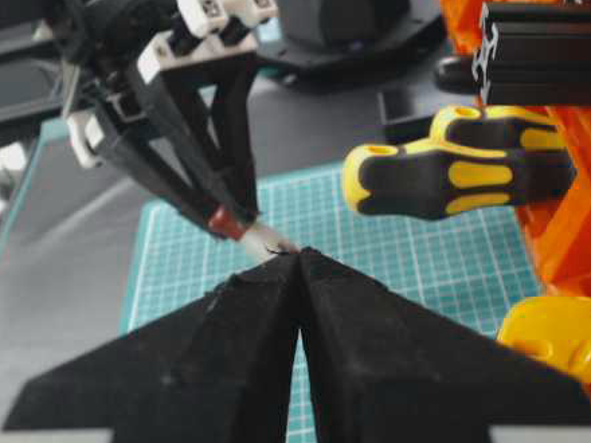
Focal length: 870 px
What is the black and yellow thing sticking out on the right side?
It looks like the handle of a hand tool, such as a screwdriver.
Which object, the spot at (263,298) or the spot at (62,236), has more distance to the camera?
Looks like the spot at (62,236).
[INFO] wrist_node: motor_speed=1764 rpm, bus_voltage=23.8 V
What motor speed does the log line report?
1764 rpm
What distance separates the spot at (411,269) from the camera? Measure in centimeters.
The depth is 49.5 centimetres.
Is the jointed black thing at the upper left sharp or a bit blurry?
A bit blurry
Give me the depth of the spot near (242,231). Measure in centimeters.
Maybe 37.7 centimetres.
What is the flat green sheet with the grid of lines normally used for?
Protecting a surface while cutting
